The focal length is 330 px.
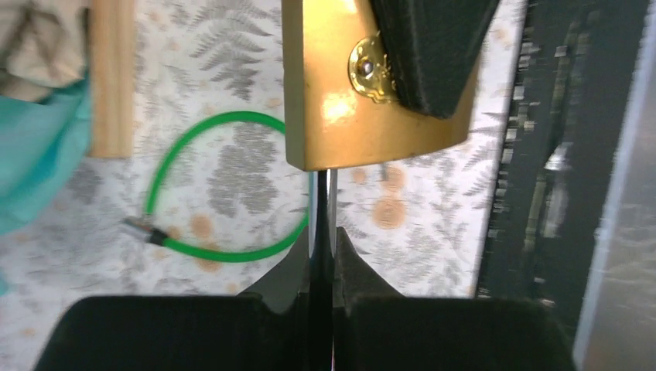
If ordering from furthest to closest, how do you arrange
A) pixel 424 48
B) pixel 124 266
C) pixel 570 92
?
pixel 124 266 > pixel 570 92 > pixel 424 48

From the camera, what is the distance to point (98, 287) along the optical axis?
0.45 meters

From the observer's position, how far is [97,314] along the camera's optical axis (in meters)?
0.03

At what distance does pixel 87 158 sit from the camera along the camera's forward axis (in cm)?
42.8

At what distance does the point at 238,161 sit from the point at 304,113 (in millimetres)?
357

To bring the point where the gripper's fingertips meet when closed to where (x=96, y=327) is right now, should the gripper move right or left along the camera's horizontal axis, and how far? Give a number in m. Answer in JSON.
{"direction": "left", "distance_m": 0.020}

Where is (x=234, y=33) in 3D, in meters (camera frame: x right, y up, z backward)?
(-0.112, 0.184, -0.391)

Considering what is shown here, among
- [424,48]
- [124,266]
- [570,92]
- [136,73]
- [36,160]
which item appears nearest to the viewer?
[424,48]

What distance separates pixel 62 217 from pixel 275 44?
0.37 m

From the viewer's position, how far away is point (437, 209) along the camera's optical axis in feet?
1.30

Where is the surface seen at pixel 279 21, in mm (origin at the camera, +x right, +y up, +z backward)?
(-58, 195, -385)

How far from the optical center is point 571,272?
1.274ft

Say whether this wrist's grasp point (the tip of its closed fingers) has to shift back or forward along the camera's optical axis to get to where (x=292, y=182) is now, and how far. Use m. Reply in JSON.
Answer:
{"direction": "forward", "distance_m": 0.258}

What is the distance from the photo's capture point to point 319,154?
0.07 meters

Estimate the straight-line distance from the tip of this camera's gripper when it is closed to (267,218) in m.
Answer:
0.28

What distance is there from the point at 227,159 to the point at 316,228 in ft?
1.11

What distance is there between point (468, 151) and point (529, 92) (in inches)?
3.63

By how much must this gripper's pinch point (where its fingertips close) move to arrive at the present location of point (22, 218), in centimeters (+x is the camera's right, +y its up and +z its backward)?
(-24.8, -0.5, -11.9)

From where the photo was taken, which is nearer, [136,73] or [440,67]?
[440,67]

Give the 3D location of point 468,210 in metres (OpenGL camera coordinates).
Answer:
(0.164, -0.026, -0.393)

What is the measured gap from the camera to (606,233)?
379 millimetres

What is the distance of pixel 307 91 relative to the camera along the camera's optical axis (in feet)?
0.22

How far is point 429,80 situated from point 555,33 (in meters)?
0.40

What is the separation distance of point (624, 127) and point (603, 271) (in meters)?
0.17

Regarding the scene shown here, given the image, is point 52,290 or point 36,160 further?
point 52,290

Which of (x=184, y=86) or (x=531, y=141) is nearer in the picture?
(x=531, y=141)

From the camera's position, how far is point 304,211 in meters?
0.41
